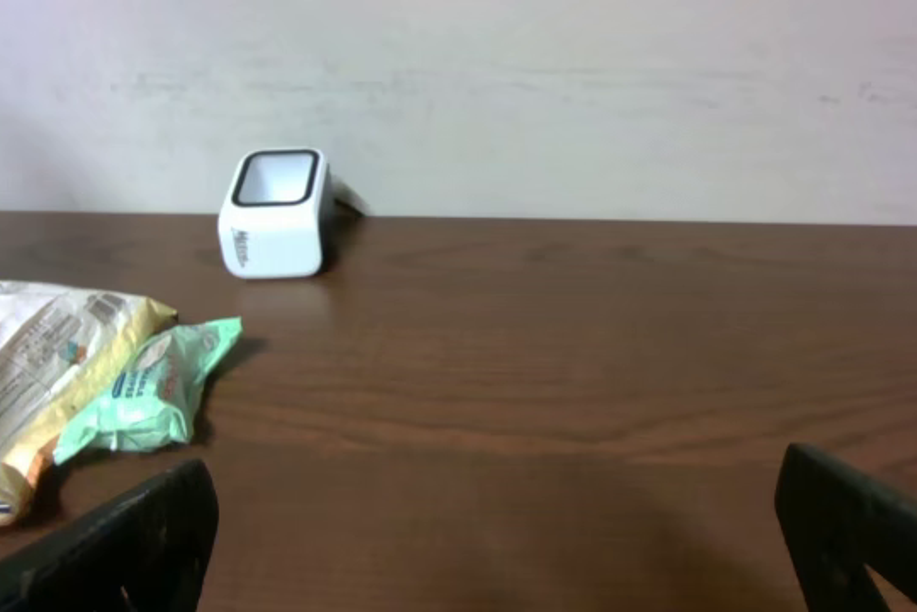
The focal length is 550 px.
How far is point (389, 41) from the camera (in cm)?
52.2
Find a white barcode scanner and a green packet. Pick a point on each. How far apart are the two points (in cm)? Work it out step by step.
White barcode scanner: pixel (277, 206), depth ≈ 47.6 cm
Green packet: pixel (138, 417), depth ≈ 30.4 cm
Gap in the image plane ≈ 14.8 cm
Depth gap = 47.6 - 30.4 = 17.2 cm
Distance = sqrt(gap in the image plane^2 + depth gap^2) = sqrt(14.8^2 + 17.2^2) = 22.7 cm
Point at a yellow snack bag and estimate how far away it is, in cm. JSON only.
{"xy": [43, 342], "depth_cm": 33.1}
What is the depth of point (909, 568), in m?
0.065
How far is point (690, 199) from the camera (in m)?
0.579
